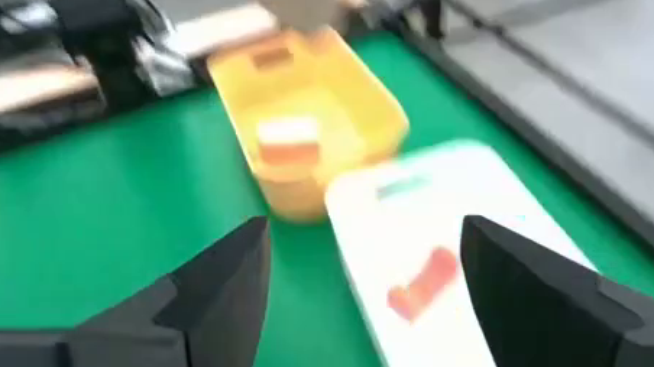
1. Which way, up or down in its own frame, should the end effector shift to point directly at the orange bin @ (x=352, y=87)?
down
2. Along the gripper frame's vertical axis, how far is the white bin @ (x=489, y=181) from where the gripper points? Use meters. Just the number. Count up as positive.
-0.089
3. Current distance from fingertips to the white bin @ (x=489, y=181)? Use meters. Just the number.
0.277
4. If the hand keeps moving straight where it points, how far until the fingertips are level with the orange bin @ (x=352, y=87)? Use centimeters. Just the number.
37.3
